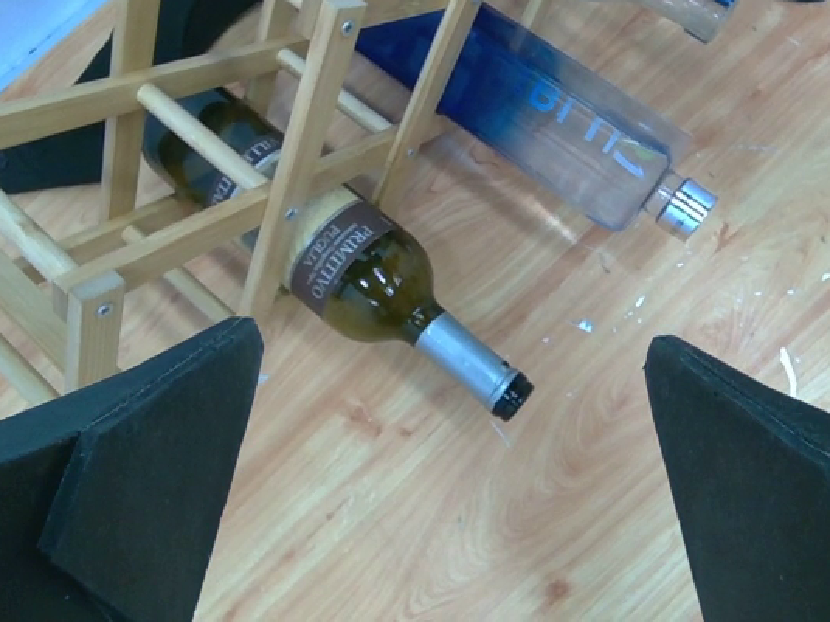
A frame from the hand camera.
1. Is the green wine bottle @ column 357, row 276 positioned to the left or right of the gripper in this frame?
left
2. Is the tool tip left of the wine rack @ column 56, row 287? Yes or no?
no
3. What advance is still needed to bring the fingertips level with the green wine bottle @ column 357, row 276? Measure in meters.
0.151m
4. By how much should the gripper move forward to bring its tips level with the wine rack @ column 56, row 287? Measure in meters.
0.068m
